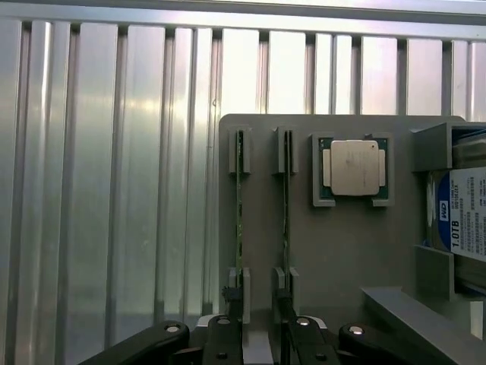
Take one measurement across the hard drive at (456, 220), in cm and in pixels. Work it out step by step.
Actual span: about 10.0 cm
Opposite edges: (456, 138), (456, 281)
Span in the image = 281 - 138 = 143 px
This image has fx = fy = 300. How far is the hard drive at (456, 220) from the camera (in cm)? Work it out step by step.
Distance = focal length * actual span / span in the image = 300 * 10.0 / 143 = 21.0 cm
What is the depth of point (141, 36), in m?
0.250
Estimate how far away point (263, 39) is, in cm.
25.5
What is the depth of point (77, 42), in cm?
25.0
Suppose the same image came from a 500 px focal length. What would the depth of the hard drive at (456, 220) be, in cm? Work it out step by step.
Distance = focal length * actual span / span in the image = 500 * 10.0 / 143 = 35.0 cm
